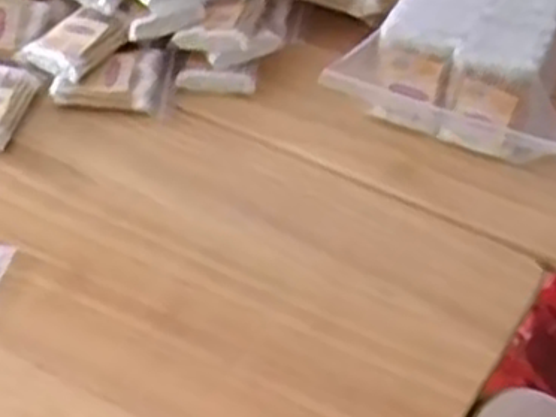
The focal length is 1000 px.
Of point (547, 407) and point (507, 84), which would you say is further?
point (507, 84)

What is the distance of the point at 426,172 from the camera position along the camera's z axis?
2.320 feet

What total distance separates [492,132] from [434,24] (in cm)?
8.8

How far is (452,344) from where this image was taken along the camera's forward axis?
0.610 meters

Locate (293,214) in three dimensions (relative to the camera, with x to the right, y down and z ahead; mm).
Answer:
(11, 4, 689)

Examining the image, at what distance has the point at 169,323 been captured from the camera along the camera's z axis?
2.055ft

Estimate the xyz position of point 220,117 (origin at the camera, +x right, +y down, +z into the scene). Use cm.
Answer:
(-4.2, -6.7, 76.1)

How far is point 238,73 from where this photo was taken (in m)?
0.781

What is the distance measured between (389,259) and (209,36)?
220 mm

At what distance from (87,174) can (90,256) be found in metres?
0.080

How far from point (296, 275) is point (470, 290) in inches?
4.43

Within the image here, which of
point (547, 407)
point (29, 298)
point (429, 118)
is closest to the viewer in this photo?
point (547, 407)

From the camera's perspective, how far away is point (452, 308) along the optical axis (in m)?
0.631

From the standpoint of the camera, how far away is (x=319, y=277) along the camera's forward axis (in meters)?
0.654

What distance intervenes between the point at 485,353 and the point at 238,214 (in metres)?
0.196

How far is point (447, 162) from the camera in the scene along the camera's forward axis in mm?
713

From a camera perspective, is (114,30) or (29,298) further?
(114,30)

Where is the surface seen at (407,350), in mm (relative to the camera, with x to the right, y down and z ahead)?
(80, 87, 610)

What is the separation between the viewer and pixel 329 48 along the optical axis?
0.815 m

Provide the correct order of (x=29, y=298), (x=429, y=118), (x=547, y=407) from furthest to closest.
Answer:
1. (x=429, y=118)
2. (x=29, y=298)
3. (x=547, y=407)

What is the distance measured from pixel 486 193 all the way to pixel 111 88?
280 millimetres

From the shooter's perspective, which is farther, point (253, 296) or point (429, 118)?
point (429, 118)

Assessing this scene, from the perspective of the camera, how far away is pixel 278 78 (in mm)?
786
